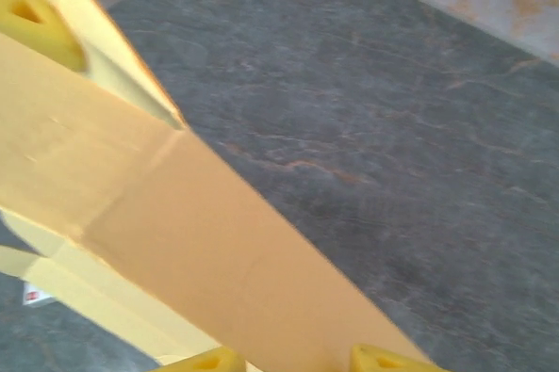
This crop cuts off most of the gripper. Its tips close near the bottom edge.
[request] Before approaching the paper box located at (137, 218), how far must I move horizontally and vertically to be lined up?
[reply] left 1.4in; up 1.5in
